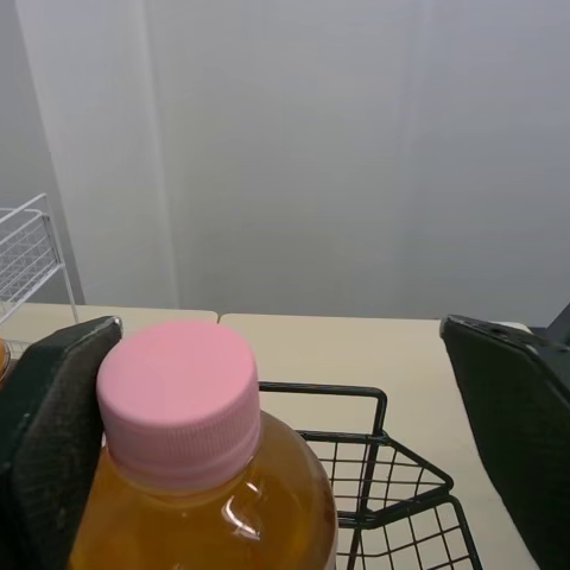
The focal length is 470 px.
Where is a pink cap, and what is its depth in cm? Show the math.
Position in the image: (178, 394)
Endpoints: (172, 322), (186, 489)
Size in pixels = √((186 - 172)² + (489 - 322)²) = 168 px
True size ≈ 2.9 cm
Distance from the camera = focal length × true size / size in pixels = 470 × 2.9 / 168 = 8.1 cm
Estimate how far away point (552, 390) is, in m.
0.066
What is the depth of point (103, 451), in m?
0.092
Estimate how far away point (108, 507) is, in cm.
9.0
